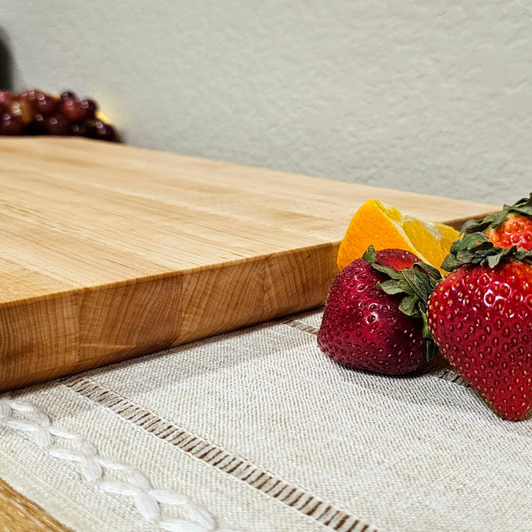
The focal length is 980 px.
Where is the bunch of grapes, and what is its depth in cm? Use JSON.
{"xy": [28, 117], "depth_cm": 75.0}
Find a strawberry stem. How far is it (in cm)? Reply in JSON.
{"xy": [492, 253], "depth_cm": 28.2}
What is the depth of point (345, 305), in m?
0.32
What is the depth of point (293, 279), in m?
0.37
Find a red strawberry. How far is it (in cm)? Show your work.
Location: (504, 321)
Endpoints: (479, 232), (529, 411)
Size in the image = √((529 − 479)² + (411 − 232)²) = 186 px
Real size ≈ 5.3 cm
Distance = focal length × real size ÷ size in the image = 980 × 5.3 ÷ 186 = 27.9 cm
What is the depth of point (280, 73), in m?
0.65
